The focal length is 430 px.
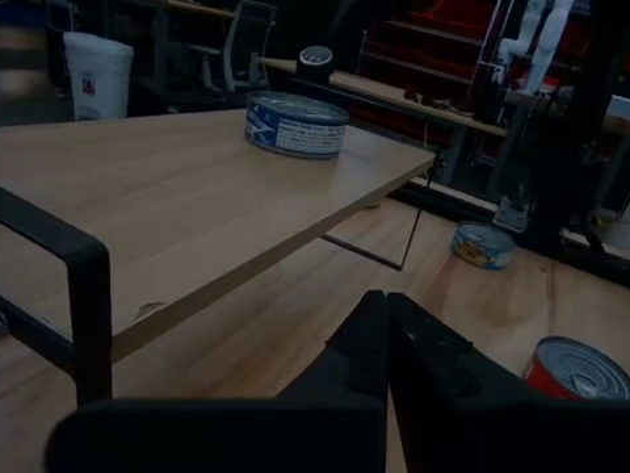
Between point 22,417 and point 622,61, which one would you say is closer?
point 22,417

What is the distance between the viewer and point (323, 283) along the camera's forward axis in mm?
459

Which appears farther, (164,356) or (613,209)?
(613,209)

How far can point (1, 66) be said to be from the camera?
143.28 inches

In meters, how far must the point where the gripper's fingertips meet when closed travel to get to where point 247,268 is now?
0.093

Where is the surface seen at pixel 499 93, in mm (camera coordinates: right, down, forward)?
(1174, -907, 2614)

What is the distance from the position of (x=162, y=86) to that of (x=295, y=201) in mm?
3593

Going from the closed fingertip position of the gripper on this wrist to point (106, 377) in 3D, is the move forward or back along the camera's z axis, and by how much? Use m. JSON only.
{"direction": "forward", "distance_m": 0.024}

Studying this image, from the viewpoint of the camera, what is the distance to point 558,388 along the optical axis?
1.067ft

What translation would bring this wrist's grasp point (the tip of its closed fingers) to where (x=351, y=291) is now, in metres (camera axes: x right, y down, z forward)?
(0.019, 0.038, 0.345)

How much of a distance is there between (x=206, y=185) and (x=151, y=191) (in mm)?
31

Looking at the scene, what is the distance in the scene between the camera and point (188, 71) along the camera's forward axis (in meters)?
3.520

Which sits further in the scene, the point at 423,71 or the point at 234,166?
the point at 423,71

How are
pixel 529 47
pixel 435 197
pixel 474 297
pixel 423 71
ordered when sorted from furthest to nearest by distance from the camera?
pixel 423 71, pixel 529 47, pixel 435 197, pixel 474 297

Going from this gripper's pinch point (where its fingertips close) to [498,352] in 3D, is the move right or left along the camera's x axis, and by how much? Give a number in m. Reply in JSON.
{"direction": "right", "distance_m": 0.160}

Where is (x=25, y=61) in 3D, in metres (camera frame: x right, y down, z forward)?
(-2.342, -1.424, 3.658)

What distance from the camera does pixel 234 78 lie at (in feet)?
11.285

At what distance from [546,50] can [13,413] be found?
265.1cm

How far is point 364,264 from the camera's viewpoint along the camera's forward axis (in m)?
0.512

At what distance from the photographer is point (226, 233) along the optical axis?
0.669 ft

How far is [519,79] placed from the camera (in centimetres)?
252.7

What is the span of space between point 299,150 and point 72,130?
152 mm

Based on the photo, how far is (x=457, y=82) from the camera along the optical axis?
3.361 metres

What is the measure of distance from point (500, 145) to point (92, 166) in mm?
3079

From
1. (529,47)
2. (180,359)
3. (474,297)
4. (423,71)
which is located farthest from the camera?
(423,71)

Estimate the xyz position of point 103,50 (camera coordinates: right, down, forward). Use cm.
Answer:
(-147.1, -129.6, 309.5)

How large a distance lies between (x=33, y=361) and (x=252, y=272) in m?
0.209
